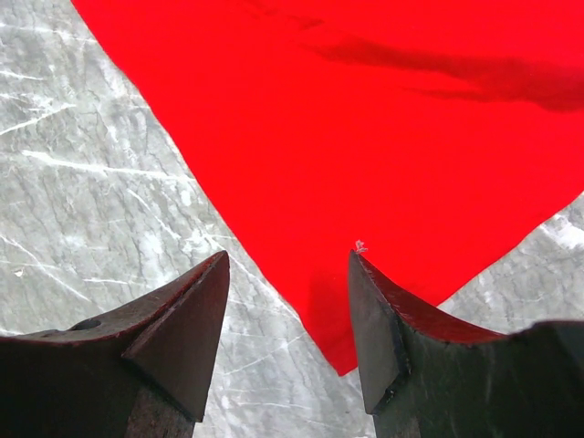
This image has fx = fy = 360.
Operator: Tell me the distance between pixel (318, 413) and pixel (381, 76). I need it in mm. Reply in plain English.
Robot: It's about 221mm.
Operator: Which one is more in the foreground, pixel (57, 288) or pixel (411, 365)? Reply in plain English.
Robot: The nearer one is pixel (411, 365).
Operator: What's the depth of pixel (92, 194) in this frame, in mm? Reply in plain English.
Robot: Estimated at 236mm.
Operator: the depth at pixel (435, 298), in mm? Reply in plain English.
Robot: The depth is 224mm.
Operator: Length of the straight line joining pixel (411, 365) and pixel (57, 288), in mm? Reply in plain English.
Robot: 264mm
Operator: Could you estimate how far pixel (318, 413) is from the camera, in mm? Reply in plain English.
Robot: Its depth is about 241mm.
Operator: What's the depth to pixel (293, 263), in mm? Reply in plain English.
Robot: Depth: 229mm.
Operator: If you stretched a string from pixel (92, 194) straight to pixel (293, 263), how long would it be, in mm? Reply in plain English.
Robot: Somewhere around 141mm.
